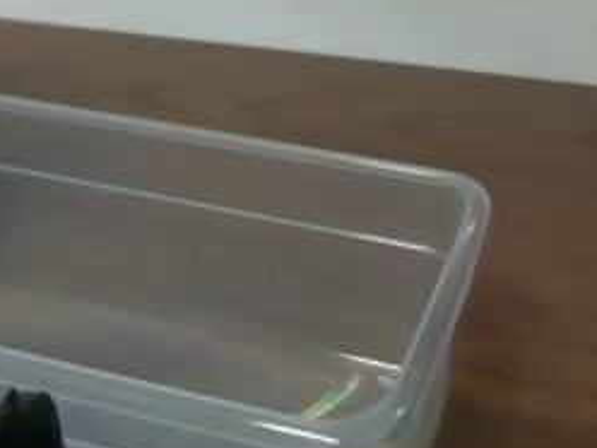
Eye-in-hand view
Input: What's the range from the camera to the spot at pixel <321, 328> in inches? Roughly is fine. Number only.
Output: 14
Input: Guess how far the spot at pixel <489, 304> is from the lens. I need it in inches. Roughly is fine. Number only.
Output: 15
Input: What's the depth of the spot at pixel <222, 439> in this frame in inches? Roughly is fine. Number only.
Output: 8
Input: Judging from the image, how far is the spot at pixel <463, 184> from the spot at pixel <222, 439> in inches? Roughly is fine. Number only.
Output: 5
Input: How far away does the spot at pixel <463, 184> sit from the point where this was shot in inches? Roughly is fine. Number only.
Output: 11
